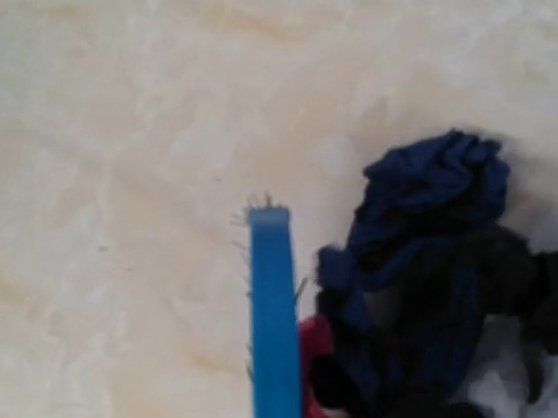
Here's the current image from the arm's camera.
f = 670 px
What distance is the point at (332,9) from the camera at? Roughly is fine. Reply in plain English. Relative to the camera, the point at (332,9) sits at a depth of 0.25 m.
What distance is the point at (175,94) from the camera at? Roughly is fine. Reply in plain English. Relative to the camera, the point at (175,94) sits at a depth of 0.27 m.
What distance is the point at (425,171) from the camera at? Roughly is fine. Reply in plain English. Relative to the camera, the point at (425,171) sits at a depth of 0.21 m.
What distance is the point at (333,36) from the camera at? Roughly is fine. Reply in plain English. Relative to the camera, the point at (333,36) sits at a depth of 0.25 m.
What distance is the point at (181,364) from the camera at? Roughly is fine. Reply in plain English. Relative to the camera, the point at (181,364) sits at a depth of 0.23 m.
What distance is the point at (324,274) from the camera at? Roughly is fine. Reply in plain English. Relative to the camera, the point at (324,274) sits at a depth of 0.20 m.
